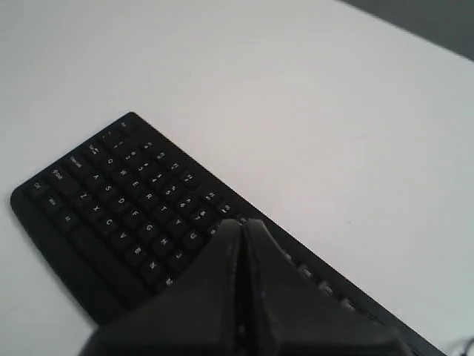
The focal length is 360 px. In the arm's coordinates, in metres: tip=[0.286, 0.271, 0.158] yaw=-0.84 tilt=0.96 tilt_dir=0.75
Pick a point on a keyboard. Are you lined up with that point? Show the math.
Keyboard: pixel (112, 208)
Where the gripper would land if lowered straight down: (236, 350)
Error right in the picture ≈ -0.107 m
Error up in the picture ≈ 0.104 m
Picture right, in the arm's axes = (cos(yaw), sin(yaw)) = (cos(-0.84), sin(-0.84)) = (0.667, -0.745)
Picture up, in the arm's axes = (-sin(yaw), cos(yaw)) = (0.745, 0.667)
Move = error right × picture right + error up × picture up = -0.107 × (0.667, -0.745) + 0.104 × (0.745, 0.667) = (0.006, 0.149) m
Goal = tip + move = (0.286, 0.271) + (0.006, 0.149) = (0.292, 0.420) m
Distance to move = √(0.006² + 0.149²) = 0.149 m
Lined up (within 0.02 m)? 0.149 ≥ 0.02, so no
